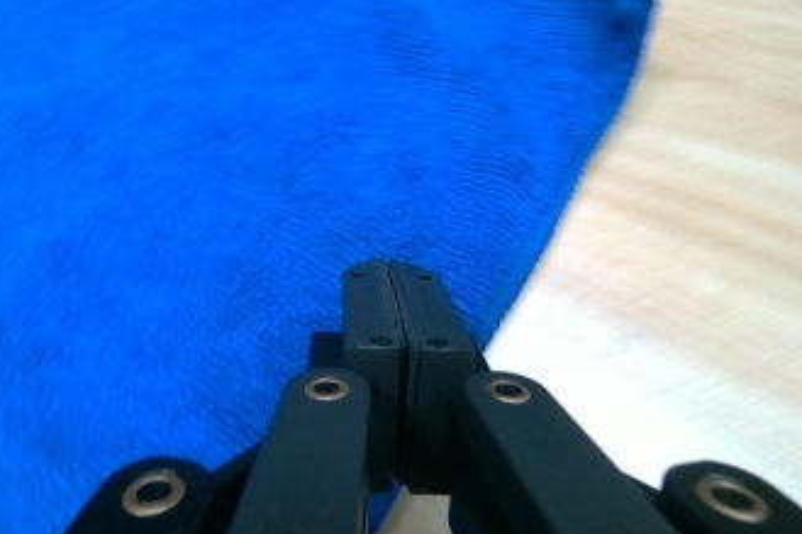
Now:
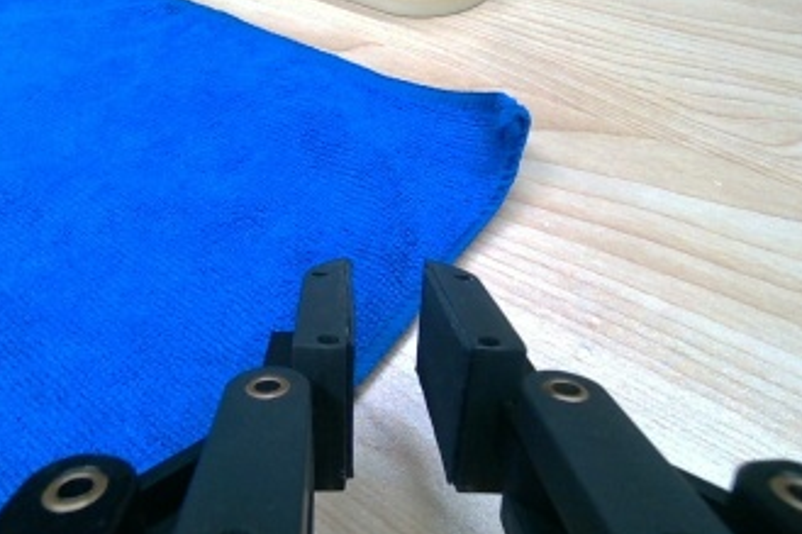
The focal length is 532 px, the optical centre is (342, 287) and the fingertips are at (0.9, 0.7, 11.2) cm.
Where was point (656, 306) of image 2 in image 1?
[712, 287]
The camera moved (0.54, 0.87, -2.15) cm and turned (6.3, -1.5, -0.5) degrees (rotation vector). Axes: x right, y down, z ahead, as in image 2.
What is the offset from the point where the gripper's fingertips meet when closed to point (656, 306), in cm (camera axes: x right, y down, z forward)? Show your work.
Same point in image 1: (712, 287)
Lens distortion: small
With the camera's turn undone = (712, 287) rotated by (-6.3, 1.5, 0.5) degrees = (735, 350)
Disparity in x = 735 - 656 = 79 px
Pixels from centre = 735 - 342 = 393 px
Depth = (focal length · move right - pixels from centre · move ahead) / disparity = (532 · 0.54 - 393 · (-2.15)) / 79 = (287.28 - (-844.95)) / 79 = 1132.23 / 79 = 14.3 cm
Right of the camera = (x - centre x) · depth / focal length = (656 - 342) · 14.3 / 532 = 8.4 cm
Down from the camera = (y - centre y) · depth / focal length = (306 - 287) · 14.3 / 532 = 0.5 cm
Offset = (right, down, depth) - fingertips = (8.4, 0.5, 14.3) - (0.9, 0.7, 11.2) = (7.5, -0.2, 3.1) cm
Between the fingers? no
